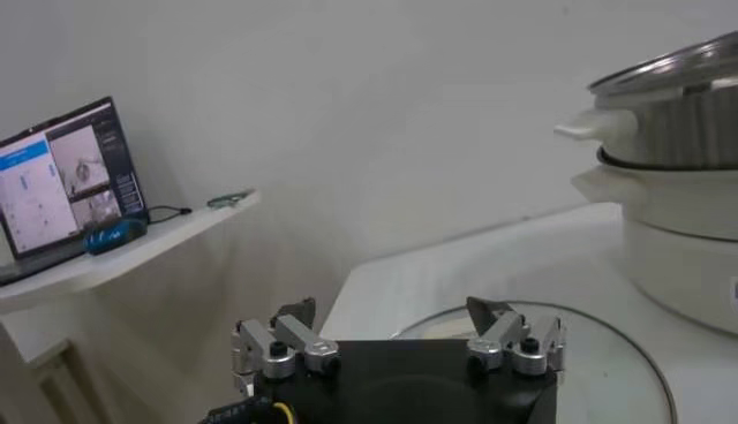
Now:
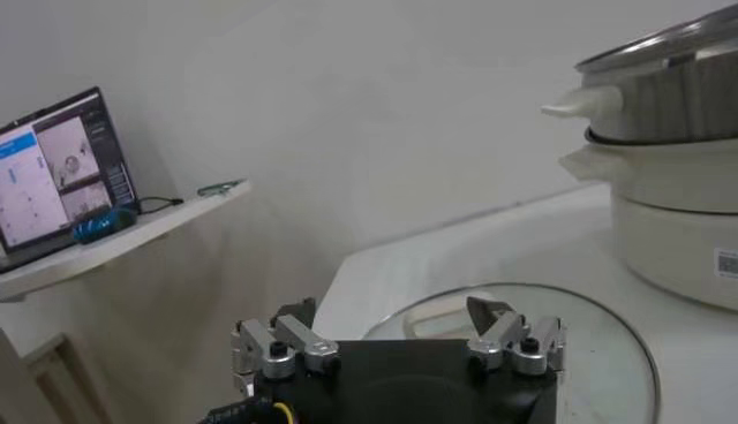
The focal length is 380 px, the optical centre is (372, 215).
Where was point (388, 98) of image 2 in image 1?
[397, 111]
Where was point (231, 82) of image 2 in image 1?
[241, 93]
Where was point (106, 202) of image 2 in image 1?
[116, 210]
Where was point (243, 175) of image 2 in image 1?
[251, 185]
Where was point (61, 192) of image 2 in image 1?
[71, 200]
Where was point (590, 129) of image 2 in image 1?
[603, 150]
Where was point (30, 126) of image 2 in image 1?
[43, 133]
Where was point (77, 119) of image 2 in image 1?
[89, 128]
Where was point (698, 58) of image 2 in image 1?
[713, 87]
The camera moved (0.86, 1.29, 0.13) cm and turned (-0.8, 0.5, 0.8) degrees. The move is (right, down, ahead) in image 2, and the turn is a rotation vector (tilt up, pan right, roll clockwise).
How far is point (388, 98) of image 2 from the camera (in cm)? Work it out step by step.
Match in image 1: (397, 111)
Lens distortion: small
Corrected for the turn = (397, 111) rotated by (0.8, -0.5, -0.8) degrees = (392, 105)
Disparity in y = 105 - 98 = 7 px, too small to triangulate
Estimated depth ≈ 68.7 cm
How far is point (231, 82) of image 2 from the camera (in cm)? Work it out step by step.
Match in image 1: (241, 93)
Lens distortion: small
Corrected for the turn = (241, 93) rotated by (0.8, -0.5, -0.8) degrees = (235, 89)
Disparity in y = 89 - 82 = 7 px, too small to triangulate
Estimated depth ≈ 73.2 cm
